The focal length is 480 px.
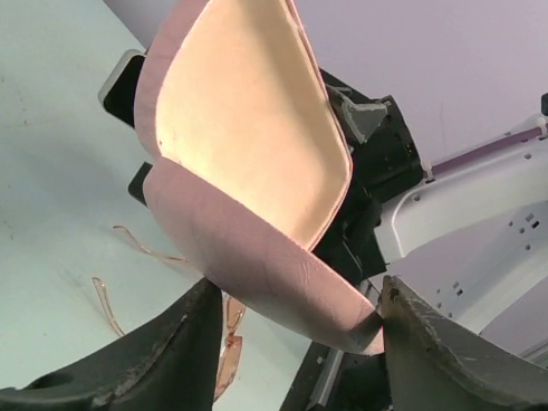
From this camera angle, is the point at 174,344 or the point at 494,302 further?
the point at 494,302

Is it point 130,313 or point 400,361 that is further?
point 130,313

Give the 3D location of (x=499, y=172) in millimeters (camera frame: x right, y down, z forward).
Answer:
(178, -26, 367)

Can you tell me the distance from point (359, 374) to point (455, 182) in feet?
1.028

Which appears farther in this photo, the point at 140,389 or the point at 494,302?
the point at 494,302

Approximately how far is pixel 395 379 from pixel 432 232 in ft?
0.956

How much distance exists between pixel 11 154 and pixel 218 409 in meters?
0.306

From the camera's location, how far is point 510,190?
1.231 ft

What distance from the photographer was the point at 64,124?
1.820ft

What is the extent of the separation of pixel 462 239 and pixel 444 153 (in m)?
0.154

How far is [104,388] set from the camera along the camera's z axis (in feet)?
0.224

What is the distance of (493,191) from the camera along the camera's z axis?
0.376 meters

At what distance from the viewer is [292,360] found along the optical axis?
0.572 meters

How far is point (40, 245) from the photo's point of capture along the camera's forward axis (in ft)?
1.383

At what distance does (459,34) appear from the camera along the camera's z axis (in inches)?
28.90

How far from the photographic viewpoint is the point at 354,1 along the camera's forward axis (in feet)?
2.536

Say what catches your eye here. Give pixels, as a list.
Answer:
- sunglasses (226, 344)
- case (246, 126)

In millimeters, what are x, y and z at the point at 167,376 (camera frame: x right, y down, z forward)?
(-19, 31, 88)
